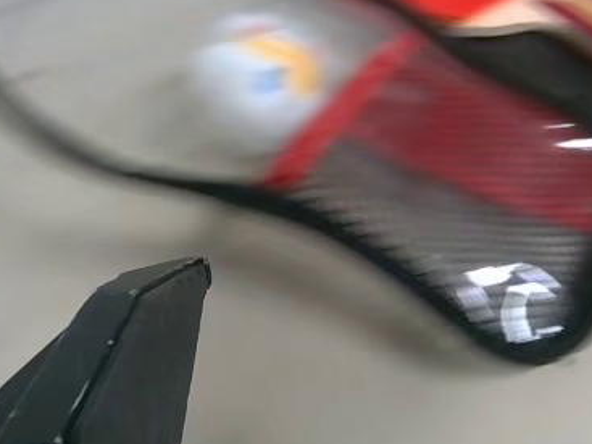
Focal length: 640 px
Estimate the true distance between the point at (100, 302) and the point at (192, 241). In inches, please.
=> Around 6.2 inches, point to point.
Estimate the distance between the camera and the white ball at (255, 78). In inches, please.
=> I'd estimate 8.6 inches.
How far from the camera would you say the point at (192, 241) is? In inches, please.
=> Roughly 9.2 inches.
At what distance from the camera does the point at (171, 344) appear? In inches, please.
=> 3.4 inches from the camera.
Which is at less depth: the point at (100, 302) or the point at (428, 184)?
=> The nearer one is the point at (100, 302).
Which is further off, the point at (112, 336) or the point at (560, 71)?
=> I think the point at (560, 71).
How far does the point at (358, 110) lie from the point of view of this shot? In inches, please.
=> That's 8.5 inches.
